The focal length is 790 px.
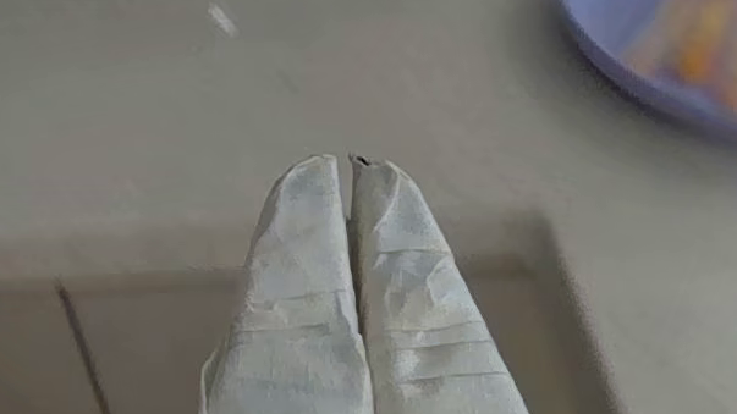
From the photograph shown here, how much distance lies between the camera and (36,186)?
1.121ft

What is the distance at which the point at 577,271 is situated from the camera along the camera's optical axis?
0.34 m

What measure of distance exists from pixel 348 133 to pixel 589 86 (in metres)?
0.13

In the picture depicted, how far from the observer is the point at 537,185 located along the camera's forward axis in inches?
14.65

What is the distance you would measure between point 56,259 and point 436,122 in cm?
19.0

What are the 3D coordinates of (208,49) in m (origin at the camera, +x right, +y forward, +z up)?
(-0.085, 0.408, 0.083)

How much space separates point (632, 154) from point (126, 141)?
0.24 m

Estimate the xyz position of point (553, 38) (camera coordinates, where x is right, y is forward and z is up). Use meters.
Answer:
(0.097, 0.439, 0.090)

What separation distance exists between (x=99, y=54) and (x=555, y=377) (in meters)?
0.27

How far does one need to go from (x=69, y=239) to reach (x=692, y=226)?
0.27 m

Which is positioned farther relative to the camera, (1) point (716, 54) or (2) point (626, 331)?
(1) point (716, 54)

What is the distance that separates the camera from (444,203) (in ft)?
1.18

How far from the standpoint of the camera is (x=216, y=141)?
14.50 inches

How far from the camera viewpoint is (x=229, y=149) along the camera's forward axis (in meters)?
0.36

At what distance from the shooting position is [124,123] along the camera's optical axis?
1.214 ft

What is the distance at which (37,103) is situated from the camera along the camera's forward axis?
373 mm

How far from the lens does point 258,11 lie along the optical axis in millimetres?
432

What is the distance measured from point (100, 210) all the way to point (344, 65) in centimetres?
14.8

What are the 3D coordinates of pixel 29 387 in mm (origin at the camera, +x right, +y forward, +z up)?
(-174, 384, -93)

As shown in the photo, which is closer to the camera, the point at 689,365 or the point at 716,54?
the point at 689,365
